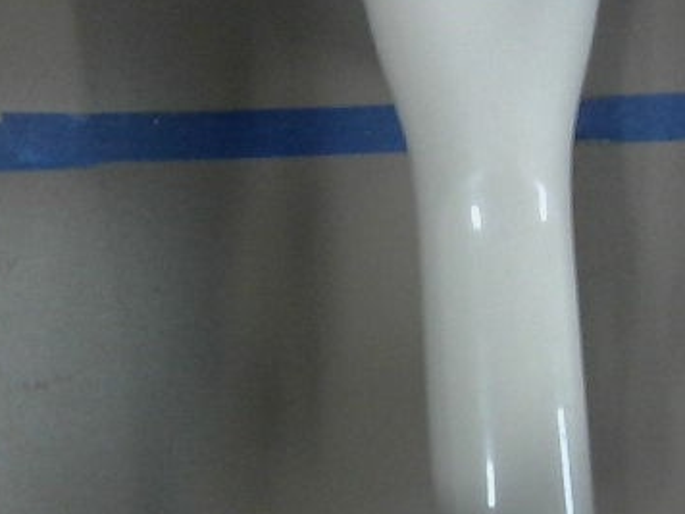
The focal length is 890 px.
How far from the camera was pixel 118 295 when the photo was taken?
19.4cm

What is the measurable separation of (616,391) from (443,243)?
0.290 ft

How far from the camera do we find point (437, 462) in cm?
13.1

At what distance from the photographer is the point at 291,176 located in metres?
0.19

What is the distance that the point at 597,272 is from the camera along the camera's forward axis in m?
0.19

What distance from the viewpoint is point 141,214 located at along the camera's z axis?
0.623 ft

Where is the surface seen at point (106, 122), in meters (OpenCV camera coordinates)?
(-0.048, -0.027, 0.185)

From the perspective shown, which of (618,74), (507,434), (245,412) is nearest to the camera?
(507,434)

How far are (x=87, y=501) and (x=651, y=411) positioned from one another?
13.0 cm

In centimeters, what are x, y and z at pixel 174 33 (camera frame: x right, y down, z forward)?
(-3.3, -4.4, 18.1)

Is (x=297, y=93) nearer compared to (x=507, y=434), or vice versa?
(x=507, y=434)

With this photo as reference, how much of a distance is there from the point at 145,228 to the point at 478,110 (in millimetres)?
90

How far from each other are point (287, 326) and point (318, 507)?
0.04m

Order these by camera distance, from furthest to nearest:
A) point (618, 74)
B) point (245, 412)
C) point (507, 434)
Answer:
point (245, 412), point (618, 74), point (507, 434)

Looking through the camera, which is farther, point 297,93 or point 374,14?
point 297,93

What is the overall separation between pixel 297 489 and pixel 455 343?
3.60 inches

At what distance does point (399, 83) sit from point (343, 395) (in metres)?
0.09

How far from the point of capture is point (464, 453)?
0.415ft

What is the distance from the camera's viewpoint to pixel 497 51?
0.12 meters

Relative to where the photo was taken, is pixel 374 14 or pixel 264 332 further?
pixel 264 332

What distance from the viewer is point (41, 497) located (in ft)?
0.68

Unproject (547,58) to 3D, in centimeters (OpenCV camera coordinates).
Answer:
(2.9, -2.8, 12.5)

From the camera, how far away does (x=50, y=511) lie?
0.21 metres
